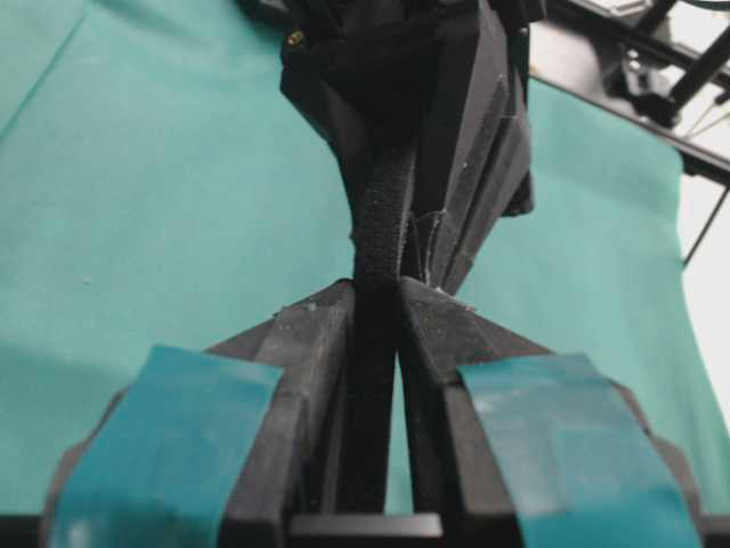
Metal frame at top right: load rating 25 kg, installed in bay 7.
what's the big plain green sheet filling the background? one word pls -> Cloth
What's the range from the camera to the Velcro at (383, 216)? -> 16.4 centimeters
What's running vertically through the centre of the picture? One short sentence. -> It's a black, fuzzy-textured strip.
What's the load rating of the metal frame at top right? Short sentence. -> The metal frame is rated for 25 kg.
How long would a straight line from the point at (18, 438) to the point at (222, 397) be? -> 26.5 centimeters
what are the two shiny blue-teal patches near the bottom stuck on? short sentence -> They're on the two black gripper fingers.
